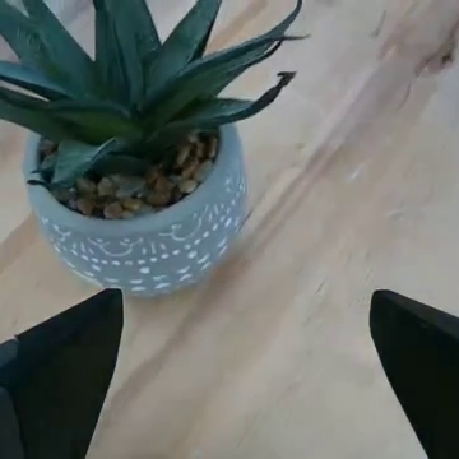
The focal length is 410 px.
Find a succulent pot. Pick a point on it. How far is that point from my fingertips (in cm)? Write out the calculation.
Where the fingertips would meet: pixel (234, 305), depth ≈ 11.0 cm
Succulent pot: pixel (139, 222), depth ≈ 14.8 cm
Forward = object depth − fingertip depth = 14.8 − 11.0 = 3.8 cm
Right of the fingertips ≈ -3.0 cm
Down from the fingertips ≈ -2.3 cm
Total distance = √(forward² + right² + down²) = √(3.8² + (-3.0)² + (-2.3)²) = 5.4 cm
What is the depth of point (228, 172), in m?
0.159
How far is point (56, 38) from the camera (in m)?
0.146
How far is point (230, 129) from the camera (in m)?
0.168
